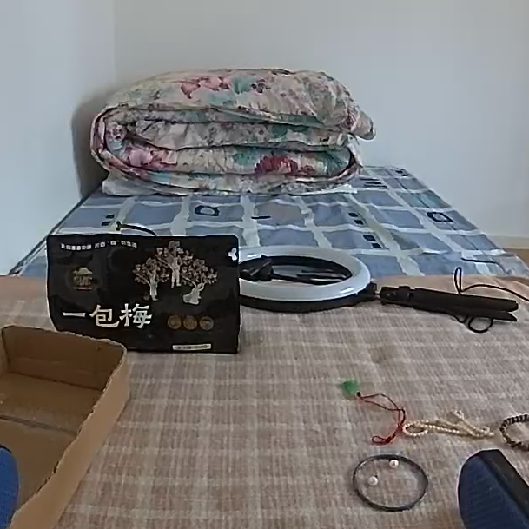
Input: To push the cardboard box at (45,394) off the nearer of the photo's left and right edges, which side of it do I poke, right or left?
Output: right
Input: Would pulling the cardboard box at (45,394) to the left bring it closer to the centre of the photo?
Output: no
